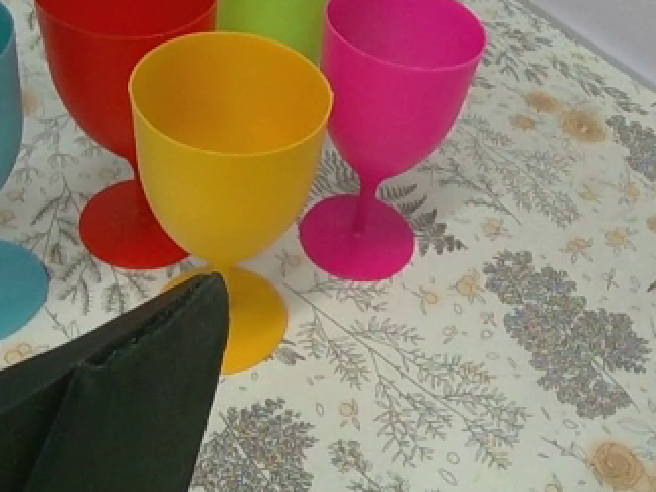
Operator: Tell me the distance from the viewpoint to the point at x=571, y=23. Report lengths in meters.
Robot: Roughly 0.758 meters.
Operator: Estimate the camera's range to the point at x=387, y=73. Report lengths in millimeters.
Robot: Roughly 376 millimeters.
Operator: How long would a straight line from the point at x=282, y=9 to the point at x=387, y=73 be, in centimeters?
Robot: Roughly 8.3 centimeters.
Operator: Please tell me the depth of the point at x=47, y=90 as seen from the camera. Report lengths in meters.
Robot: Roughly 0.582 meters.
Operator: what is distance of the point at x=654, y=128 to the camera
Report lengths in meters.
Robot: Roughly 0.651 meters.
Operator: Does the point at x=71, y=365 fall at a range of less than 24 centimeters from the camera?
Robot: Yes.
